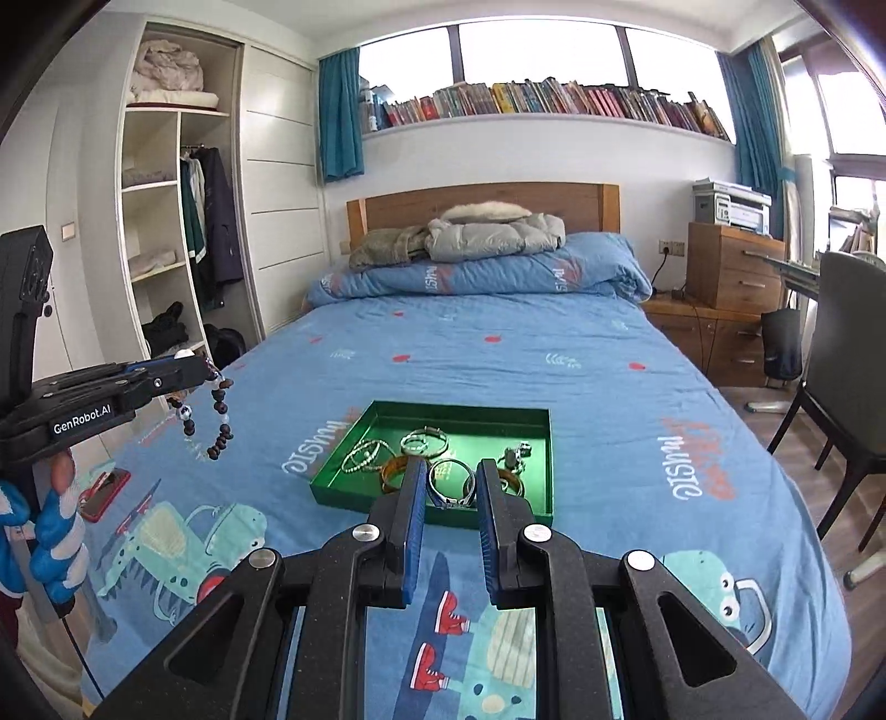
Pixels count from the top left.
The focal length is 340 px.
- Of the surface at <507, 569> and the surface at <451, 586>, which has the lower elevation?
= surface at <451, 586>
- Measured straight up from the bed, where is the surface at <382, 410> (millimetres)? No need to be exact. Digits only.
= 20
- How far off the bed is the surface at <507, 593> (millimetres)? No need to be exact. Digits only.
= 248
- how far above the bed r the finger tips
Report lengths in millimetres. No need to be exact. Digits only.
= 231
